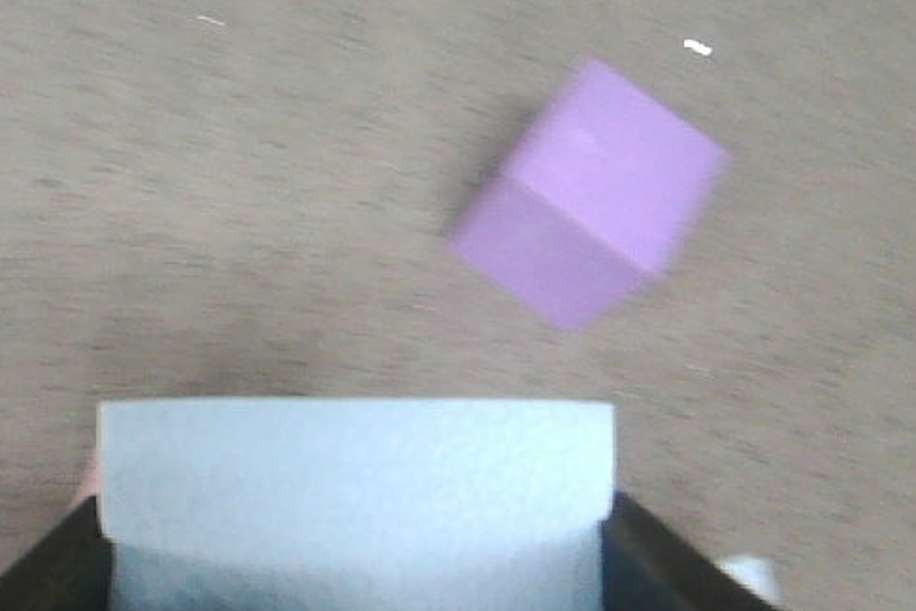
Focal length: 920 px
The block at [592, 202] measures 6.2 cm across.
